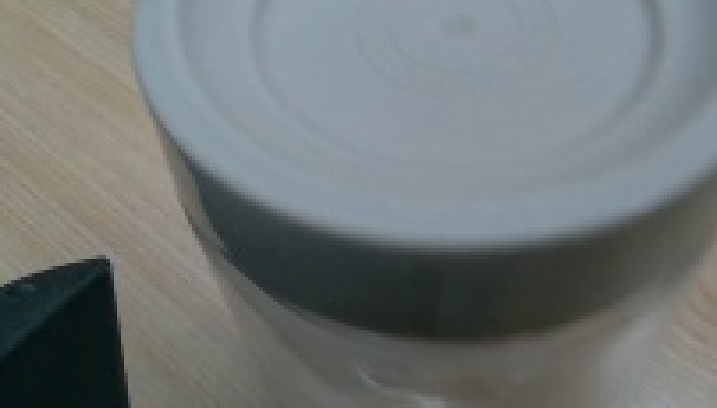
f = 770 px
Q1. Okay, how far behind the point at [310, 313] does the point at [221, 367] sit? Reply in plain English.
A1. The difference in camera distance, the point at [221, 367] minus the point at [310, 313], is 74 mm.

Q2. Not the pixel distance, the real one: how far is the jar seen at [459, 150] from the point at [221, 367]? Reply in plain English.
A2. The 3D distance between the jar seen at [459, 150] and the point at [221, 367] comes to 95 mm.

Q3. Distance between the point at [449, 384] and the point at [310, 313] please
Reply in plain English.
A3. The distance of the point at [449, 384] from the point at [310, 313] is about 22 mm.

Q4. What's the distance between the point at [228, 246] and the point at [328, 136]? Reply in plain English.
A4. The point at [328, 136] lies at a distance from the point at [228, 246] of about 17 mm.

